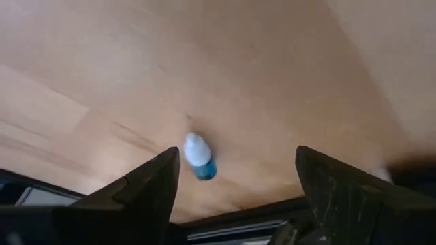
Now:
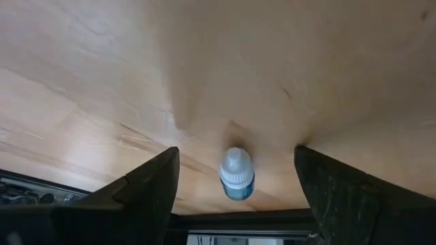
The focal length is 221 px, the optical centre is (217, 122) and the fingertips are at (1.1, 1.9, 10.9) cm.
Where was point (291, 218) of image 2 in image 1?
[269, 212]
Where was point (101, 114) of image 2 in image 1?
[107, 117]
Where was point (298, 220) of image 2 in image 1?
[275, 213]
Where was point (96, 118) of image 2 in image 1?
[103, 121]
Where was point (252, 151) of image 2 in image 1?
[212, 141]
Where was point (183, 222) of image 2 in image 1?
[183, 231]
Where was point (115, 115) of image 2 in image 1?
[119, 118]
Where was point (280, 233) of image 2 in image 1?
[262, 227]
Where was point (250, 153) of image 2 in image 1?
[209, 142]
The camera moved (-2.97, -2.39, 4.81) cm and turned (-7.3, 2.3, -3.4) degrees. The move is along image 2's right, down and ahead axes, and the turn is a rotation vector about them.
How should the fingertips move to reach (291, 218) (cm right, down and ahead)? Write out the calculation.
Match in image 1: (269, 212)
Lens distortion: small
With the camera's turn undone = (269, 212) rotated by (7.3, -2.3, 3.4) degrees = (253, 183)
Shift in x = 253 - 291 = -38 px
Pixels from centre = 253 - 217 = 36 px
Depth = (focal length * move right - pixels from centre * move ahead) / shift = (221 * (-2.97) - 36 * 4.81) / (-38) = (-656.37 - 173.16) / (-38) = -829.53 / (-38) = 21.8 cm
Right of the camera = (x - centre x) * depth / focal length = (291 - 217) * 21.8 / 221 = 7.3 cm
Down from the camera = (y - centre y) * depth / focal length = (218 - 122) * 21.8 / 221 = 9.5 cm
From the fingertips = (right, down, depth) - fingertips = (7.3, 9.5, 21.8) - (1.1, 1.9, 10.9) = (6.2, 7.6, 10.9) cm
If I closed now, would that point be between the fingertips? no
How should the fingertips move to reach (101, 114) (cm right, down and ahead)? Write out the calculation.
Match in image 1: (107, 117)
Lens distortion: small
With the camera's turn undone = (107, 117) rotated by (7.3, -2.3, 3.4) degrees = (96, 81)
Shift in y = 81 - 114 = -33 px
Pixels from centre = 81 - 122 = -41 px
Depth = (focal length * move down - pixels from centre * move ahead) / shift = (221 * (-2.39) - (-41) * 4.81) / (-33) = (-528.19 - (-197.21)) / (-33) = -330.98 / (-33) = 10.0 cm
Right of the camera = (x - centre x) * depth / focal length = (101 - 217) * 10.0 / 221 = -5.2 cm
Down from the camera = (y - centre y) * depth / focal length = (114 - 122) * 10.0 / 221 = -0.4 cm
From the fingertips = (right, down, depth) - fingertips = (-5.2, -0.4, 10.0) - (1.1, 1.9, 10.9) = (-6.3, -2.3, -0.9) cm
If I closed now, would that point be between the fingertips? no
